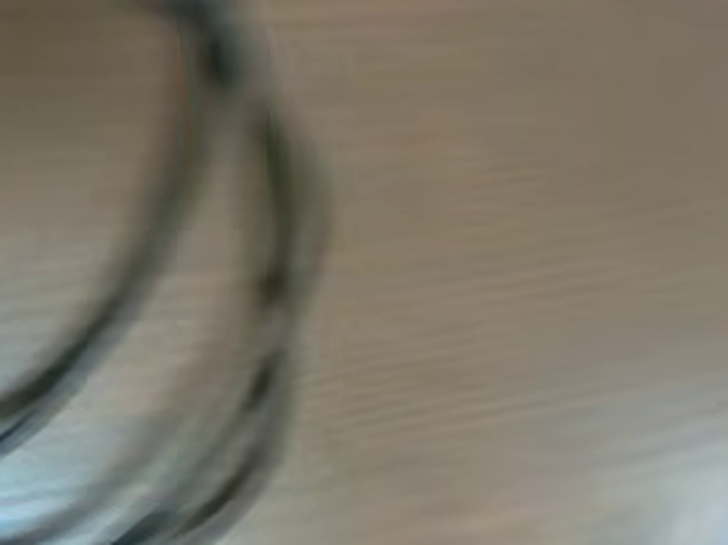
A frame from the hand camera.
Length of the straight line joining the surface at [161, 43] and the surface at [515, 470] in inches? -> roughly 6.7 inches
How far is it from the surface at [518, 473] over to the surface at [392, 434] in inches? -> roughly 2.1 inches
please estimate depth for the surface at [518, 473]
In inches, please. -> roughly 11.7 inches
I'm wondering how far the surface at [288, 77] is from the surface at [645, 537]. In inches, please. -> roughly 8.0 inches
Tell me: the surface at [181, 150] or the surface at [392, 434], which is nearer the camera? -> the surface at [181, 150]
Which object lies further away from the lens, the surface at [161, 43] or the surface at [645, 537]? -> the surface at [645, 537]
